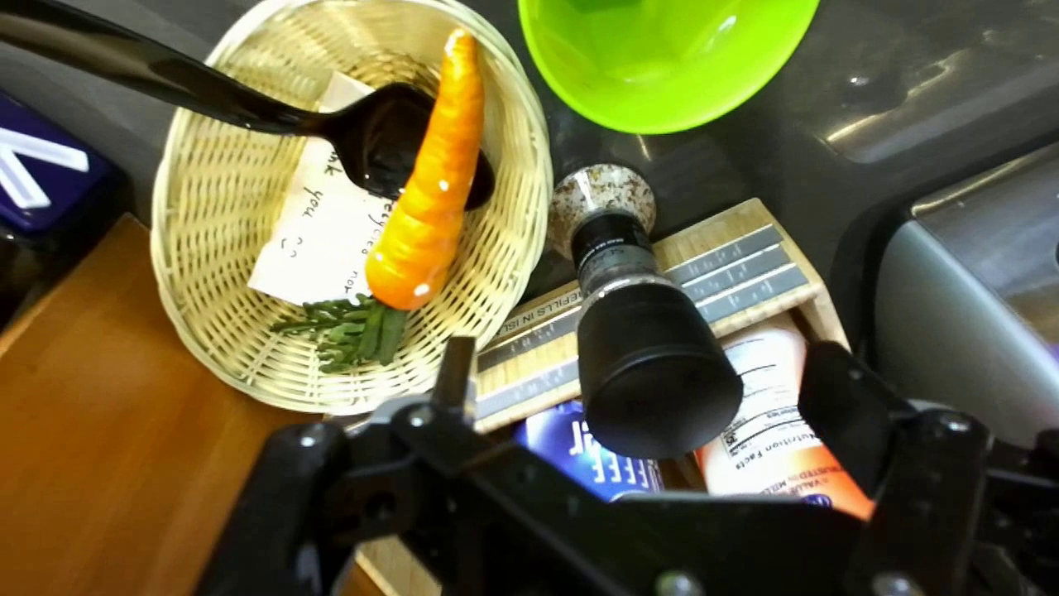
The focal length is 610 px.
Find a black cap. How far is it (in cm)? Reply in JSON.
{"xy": [653, 372], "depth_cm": 21.2}
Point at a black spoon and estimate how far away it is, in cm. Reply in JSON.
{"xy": [239, 99], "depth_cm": 23.3}
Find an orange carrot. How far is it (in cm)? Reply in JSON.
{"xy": [427, 208], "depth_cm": 26.5}
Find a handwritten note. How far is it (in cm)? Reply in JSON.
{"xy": [307, 241], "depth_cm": 32.3}
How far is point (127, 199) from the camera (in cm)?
31.5
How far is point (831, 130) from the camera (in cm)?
31.9
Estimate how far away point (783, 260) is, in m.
0.287
